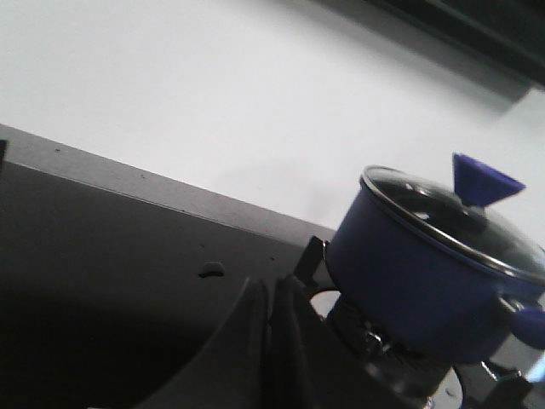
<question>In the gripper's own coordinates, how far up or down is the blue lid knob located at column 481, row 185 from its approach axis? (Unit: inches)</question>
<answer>1.5 inches down.</answer>
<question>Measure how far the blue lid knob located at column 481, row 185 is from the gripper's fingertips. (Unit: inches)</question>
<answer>10.2 inches.</answer>
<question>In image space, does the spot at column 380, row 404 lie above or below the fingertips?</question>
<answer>Below.</answer>
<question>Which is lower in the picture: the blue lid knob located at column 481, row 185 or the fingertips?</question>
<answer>The fingertips.</answer>
